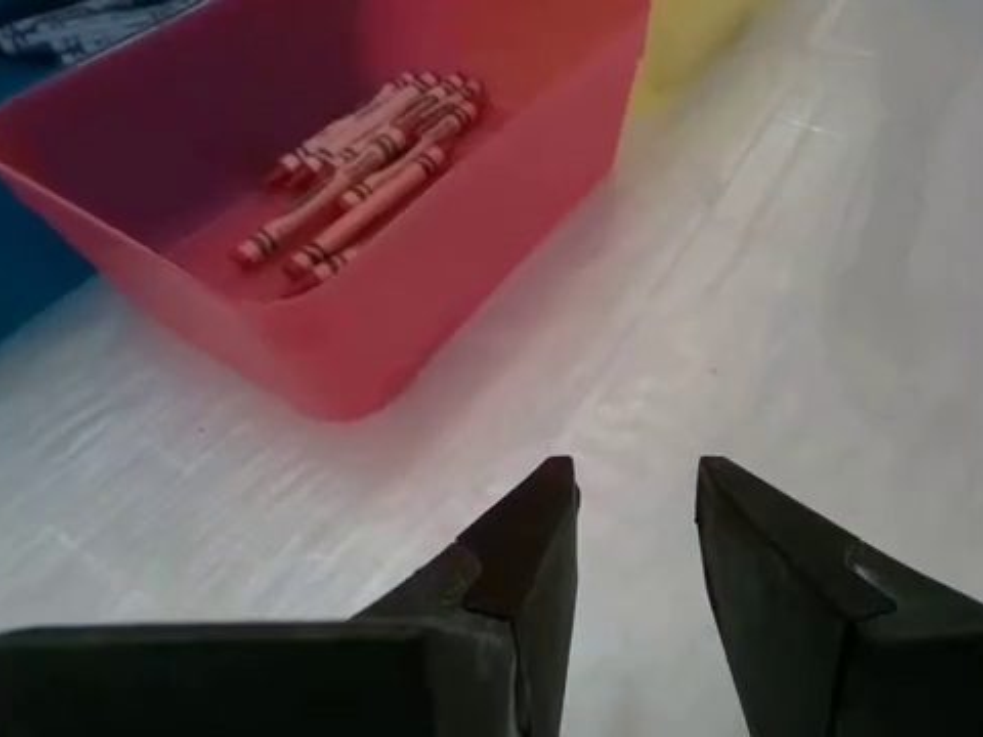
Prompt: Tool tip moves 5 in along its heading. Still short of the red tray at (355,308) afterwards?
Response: no

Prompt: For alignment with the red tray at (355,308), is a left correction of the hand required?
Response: yes

